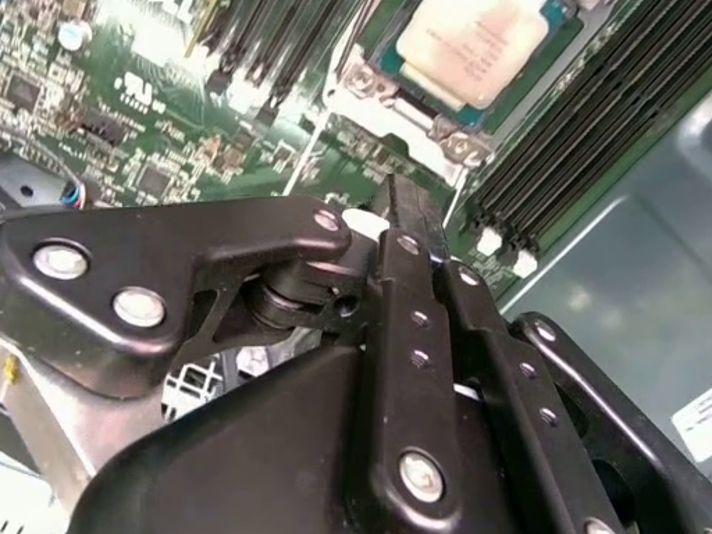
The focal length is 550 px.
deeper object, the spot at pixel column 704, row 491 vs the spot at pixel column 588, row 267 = the spot at pixel column 588, row 267
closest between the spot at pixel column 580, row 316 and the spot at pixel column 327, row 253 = the spot at pixel column 327, row 253
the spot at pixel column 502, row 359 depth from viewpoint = 10 cm
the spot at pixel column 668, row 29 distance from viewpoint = 19 cm
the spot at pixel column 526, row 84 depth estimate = 21 cm
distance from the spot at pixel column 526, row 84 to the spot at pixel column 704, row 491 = 16 cm
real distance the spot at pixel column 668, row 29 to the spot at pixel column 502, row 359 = 17 cm
